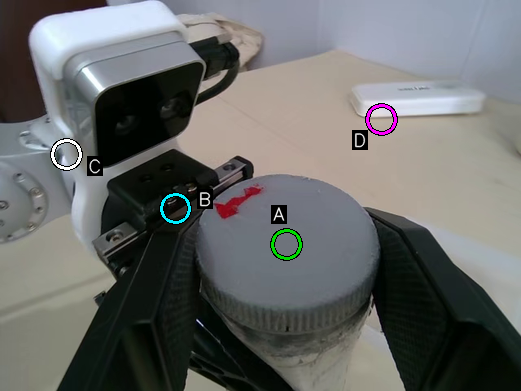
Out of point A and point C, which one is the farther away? point C
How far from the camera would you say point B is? 12.8 cm
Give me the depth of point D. 53.3 cm
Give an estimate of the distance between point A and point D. 51.2 cm
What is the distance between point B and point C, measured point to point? 4.7 cm
